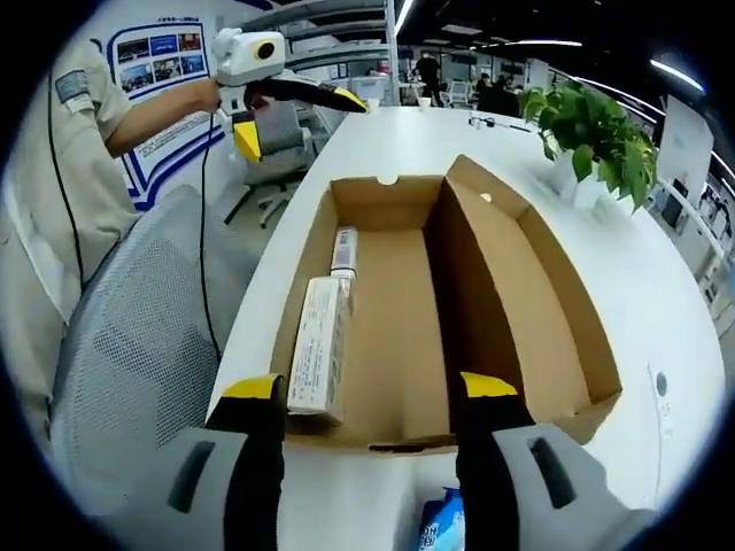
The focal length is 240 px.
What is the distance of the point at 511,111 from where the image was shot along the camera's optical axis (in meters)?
1.837

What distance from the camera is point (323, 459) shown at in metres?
0.157

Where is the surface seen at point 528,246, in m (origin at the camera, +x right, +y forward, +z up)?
(0.222, 0.282, 0.034)

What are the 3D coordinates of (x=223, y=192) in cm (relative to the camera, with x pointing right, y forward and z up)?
(-126.1, 175.4, 68.5)

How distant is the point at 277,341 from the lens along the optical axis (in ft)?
0.494

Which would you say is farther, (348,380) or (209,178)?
(209,178)

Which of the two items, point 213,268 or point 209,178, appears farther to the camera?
point 209,178

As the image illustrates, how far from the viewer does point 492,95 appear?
2018 mm

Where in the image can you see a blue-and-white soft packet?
[442,530]

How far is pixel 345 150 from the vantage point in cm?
63.9

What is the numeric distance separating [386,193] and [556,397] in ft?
0.964

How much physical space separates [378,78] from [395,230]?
79.95 inches

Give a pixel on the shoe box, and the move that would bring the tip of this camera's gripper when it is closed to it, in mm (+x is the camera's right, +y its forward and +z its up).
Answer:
(396, 344), offset (16, 101, -17)

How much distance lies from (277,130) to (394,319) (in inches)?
75.12

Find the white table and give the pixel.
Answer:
(643,287)

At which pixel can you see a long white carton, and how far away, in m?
(318,344), 0.169 m

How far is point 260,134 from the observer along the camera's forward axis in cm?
157.8

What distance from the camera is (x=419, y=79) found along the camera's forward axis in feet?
12.841

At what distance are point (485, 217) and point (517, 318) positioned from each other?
14.4cm

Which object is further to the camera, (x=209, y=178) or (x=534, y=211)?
(x=209, y=178)

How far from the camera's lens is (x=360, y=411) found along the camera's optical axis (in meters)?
0.186
